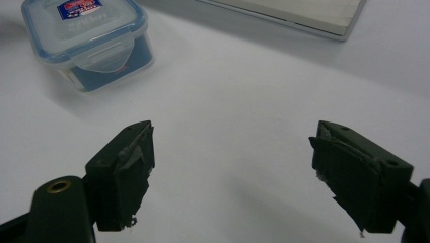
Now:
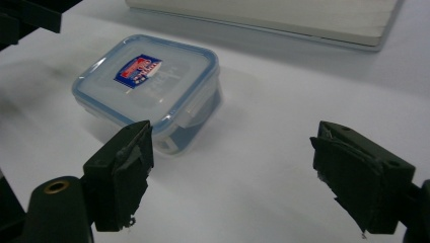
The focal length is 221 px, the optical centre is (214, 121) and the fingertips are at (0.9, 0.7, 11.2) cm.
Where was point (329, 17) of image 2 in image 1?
[302, 5]
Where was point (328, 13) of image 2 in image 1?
[301, 1]
